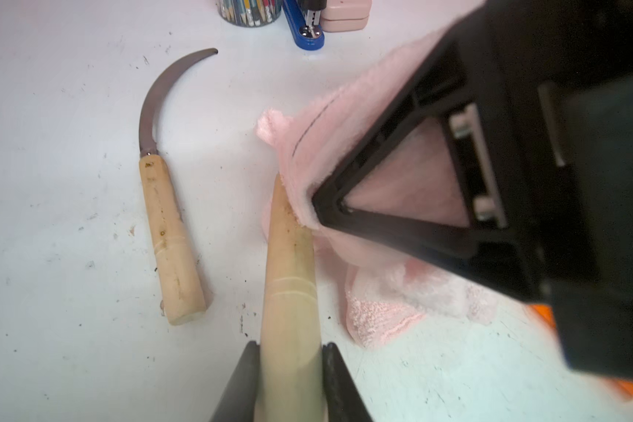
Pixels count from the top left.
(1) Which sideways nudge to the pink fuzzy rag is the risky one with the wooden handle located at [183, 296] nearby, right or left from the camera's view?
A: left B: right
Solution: A
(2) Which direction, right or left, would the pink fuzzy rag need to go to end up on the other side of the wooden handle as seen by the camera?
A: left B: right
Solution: A
